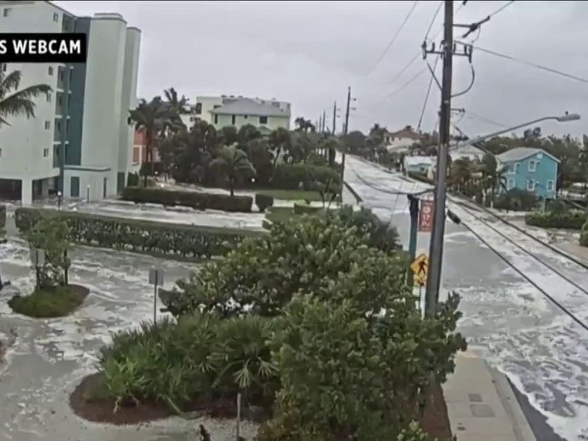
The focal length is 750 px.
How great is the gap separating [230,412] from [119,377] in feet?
4.86

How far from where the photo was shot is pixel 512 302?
1722 cm

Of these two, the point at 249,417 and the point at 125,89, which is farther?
the point at 125,89

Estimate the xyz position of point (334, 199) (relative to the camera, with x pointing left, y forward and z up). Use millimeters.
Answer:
(-1752, 32623, 905)

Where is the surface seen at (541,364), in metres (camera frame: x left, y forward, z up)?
(-4.13, 12.66, -2.41)

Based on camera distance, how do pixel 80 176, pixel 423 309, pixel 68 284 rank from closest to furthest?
pixel 423 309
pixel 68 284
pixel 80 176

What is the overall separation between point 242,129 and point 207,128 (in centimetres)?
269

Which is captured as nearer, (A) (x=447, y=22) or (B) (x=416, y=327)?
(B) (x=416, y=327)

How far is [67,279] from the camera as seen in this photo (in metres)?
16.6

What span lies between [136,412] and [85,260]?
38.2 ft

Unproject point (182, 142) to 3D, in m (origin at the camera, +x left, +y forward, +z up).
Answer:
(6.12, 41.38, 4.32)

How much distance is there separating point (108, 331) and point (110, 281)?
4.51 meters

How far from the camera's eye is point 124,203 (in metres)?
33.7

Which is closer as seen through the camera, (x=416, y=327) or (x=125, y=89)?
(x=416, y=327)

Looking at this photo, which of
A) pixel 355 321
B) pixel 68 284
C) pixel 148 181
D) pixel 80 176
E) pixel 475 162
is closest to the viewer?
pixel 355 321

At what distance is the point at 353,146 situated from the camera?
76.7 meters

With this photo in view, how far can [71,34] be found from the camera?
850 centimetres

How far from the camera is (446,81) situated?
9999 millimetres

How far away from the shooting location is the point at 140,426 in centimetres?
908

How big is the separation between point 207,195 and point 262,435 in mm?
25220

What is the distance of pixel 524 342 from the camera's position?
14.0 meters

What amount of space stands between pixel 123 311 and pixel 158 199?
19.1m

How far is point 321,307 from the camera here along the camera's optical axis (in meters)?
7.22
